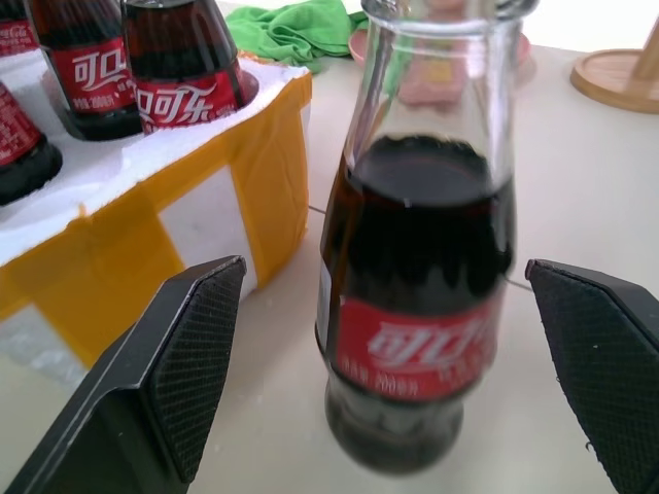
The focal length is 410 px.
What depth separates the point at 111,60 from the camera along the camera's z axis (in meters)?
0.204

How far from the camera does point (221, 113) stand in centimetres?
17.9

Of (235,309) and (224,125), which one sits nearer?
(235,309)

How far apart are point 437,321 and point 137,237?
10.5cm

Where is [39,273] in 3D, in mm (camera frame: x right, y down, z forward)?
(-86, 8, 120)

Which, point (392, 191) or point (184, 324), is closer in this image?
point (184, 324)

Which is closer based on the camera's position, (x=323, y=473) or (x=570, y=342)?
(x=570, y=342)

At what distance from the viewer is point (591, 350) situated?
0.247ft

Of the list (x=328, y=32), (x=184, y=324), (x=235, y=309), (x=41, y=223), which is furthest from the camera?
(x=328, y=32)

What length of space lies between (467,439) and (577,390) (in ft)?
0.367

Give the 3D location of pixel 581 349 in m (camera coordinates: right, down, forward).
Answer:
(0.050, 0.020, 0.078)

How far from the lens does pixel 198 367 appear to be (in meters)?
0.071

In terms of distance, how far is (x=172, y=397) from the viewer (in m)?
0.062

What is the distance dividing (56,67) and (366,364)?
0.681 feet

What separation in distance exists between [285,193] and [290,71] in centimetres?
6.0

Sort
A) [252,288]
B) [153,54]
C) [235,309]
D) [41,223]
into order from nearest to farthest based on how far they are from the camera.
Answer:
1. [235,309]
2. [41,223]
3. [153,54]
4. [252,288]

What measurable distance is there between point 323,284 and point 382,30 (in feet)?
0.232

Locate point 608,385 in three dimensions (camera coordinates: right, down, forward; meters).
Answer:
(0.049, 0.025, 0.070)

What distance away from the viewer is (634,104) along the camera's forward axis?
38.0cm

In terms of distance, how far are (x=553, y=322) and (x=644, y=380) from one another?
0.085ft

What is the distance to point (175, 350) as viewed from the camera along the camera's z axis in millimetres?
63

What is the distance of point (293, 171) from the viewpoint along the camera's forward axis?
21.1cm

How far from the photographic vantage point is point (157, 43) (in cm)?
16.0
